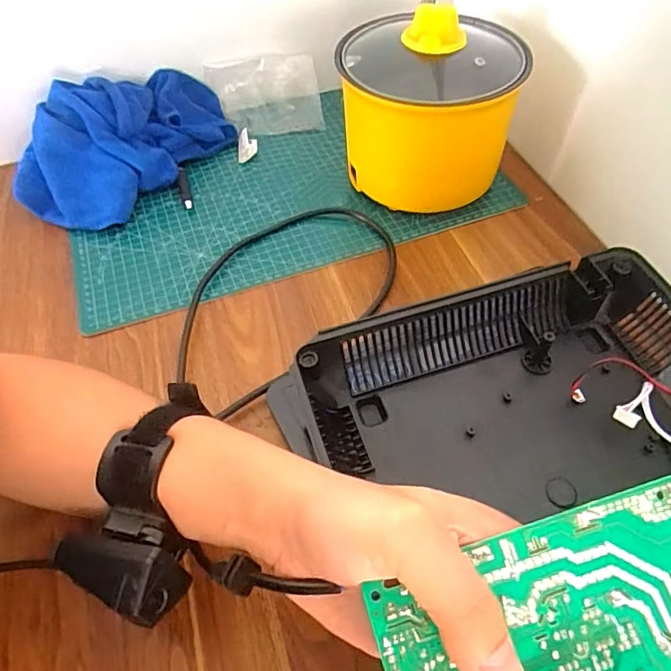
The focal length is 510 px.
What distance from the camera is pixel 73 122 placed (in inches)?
20.89

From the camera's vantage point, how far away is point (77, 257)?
1.687ft

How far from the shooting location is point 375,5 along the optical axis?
1.860ft

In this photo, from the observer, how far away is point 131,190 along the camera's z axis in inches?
20.90

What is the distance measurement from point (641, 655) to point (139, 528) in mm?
229

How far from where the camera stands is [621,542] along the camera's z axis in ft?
0.633

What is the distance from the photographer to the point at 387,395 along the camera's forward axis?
361 millimetres

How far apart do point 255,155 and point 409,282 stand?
0.872ft

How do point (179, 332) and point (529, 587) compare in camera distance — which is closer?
point (529, 587)

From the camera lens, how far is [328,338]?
0.346 m

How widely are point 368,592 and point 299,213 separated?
418 mm

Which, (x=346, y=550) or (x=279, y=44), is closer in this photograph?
(x=346, y=550)

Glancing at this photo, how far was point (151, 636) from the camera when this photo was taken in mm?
300

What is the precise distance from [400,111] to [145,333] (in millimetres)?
290

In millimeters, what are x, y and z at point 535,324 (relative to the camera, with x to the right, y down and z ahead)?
(155, -8, 387)

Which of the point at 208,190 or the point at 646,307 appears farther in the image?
the point at 208,190

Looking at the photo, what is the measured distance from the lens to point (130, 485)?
0.257m

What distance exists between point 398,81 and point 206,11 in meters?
0.204

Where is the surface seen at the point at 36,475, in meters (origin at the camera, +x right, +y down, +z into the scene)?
(-0.168, 0.079, 0.292)

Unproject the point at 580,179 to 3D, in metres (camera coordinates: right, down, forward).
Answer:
(0.261, -0.166, 0.532)

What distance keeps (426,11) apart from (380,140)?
0.107 metres

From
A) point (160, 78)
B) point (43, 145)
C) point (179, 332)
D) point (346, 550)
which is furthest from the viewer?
point (160, 78)

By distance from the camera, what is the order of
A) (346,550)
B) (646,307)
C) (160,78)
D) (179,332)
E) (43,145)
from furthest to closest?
(160,78), (43,145), (179,332), (646,307), (346,550)
